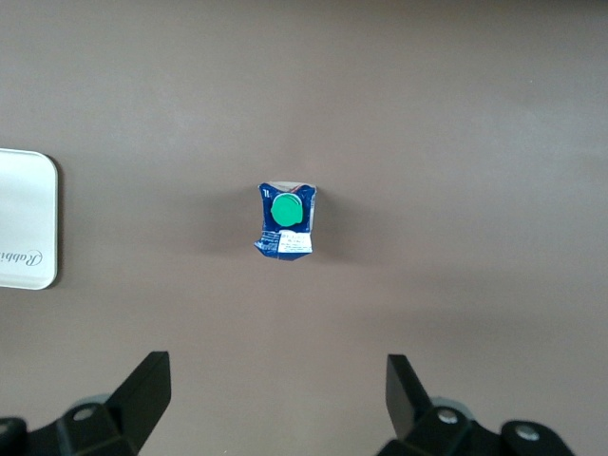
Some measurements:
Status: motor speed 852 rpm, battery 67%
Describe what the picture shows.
A small blue and white carton with a round green cap is on a plain greyish surface, with part of a white rounded object at the left and black gripper fingers at the bottom.
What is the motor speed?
852 rpm
How far does the milk seen at 284,220 lie from the point of view of this shot? In metres, please. Just the number.
0.379
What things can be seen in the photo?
A carton, a white object, two gripper fingers
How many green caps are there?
One
How far off is the spot at pixel 235,49 from whoever took this picture? In metres, please. Just the number.
0.545
